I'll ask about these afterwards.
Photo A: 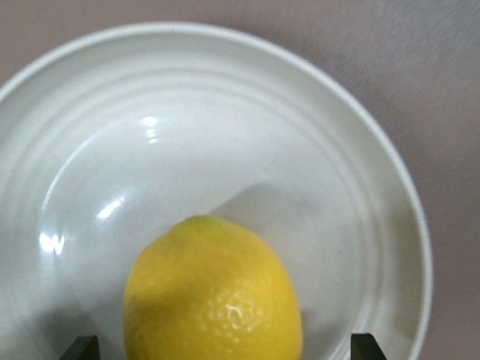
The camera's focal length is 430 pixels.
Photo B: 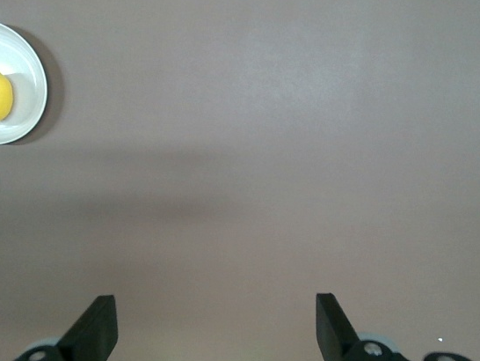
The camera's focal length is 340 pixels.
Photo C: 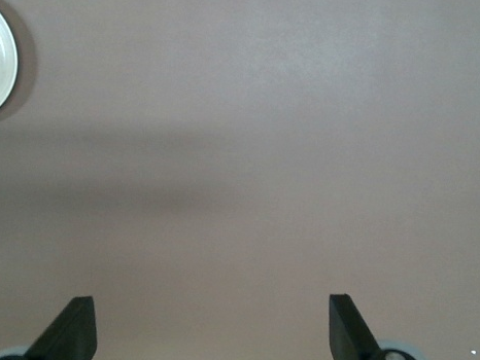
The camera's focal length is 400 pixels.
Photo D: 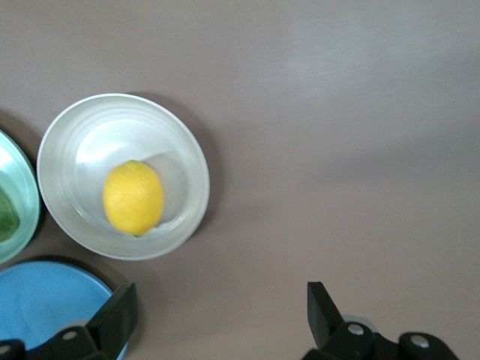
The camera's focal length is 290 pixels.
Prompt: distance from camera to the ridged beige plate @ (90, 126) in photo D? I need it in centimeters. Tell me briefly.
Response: Close to 32.4 cm.

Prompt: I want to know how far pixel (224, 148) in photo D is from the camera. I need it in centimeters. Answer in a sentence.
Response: I'd say 34.3 cm.

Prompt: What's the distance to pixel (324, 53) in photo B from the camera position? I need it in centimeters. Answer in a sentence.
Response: It's roughly 56.4 cm from the lens.

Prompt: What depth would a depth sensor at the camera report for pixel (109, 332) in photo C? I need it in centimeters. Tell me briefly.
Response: 66.8 cm, roughly.

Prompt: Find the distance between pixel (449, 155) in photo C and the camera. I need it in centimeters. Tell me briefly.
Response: Looks like 61.2 cm.

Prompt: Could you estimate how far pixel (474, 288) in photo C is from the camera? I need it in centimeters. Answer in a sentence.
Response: I'd estimate 66.5 cm.

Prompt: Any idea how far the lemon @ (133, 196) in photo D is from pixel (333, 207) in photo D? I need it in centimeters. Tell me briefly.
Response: 23.3 cm

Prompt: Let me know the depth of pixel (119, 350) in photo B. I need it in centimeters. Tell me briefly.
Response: Roughly 66.4 cm.

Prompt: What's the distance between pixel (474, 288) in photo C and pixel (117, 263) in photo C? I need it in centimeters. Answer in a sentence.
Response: That's roughly 58.3 cm.

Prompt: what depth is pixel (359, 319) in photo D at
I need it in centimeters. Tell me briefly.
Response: Estimated at 39.6 cm.

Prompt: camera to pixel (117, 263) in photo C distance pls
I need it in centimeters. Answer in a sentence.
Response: I'd estimate 64.1 cm.

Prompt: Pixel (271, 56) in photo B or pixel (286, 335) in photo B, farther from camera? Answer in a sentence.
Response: Pixel (286, 335) in photo B is more distant.

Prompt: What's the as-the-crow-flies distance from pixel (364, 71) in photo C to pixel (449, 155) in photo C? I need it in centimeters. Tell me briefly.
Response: Just about 18.8 cm.

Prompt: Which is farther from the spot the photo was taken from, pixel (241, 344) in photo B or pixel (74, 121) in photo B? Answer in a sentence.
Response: I'd go with pixel (241, 344) in photo B.

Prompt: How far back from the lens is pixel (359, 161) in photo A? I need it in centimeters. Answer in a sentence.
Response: I'd estimate 16.4 cm.

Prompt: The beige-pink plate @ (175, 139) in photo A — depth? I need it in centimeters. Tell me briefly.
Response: Estimated at 17.6 cm.

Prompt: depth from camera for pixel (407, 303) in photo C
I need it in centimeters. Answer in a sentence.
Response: Pixel (407, 303) in photo C sits about 66.8 cm away.

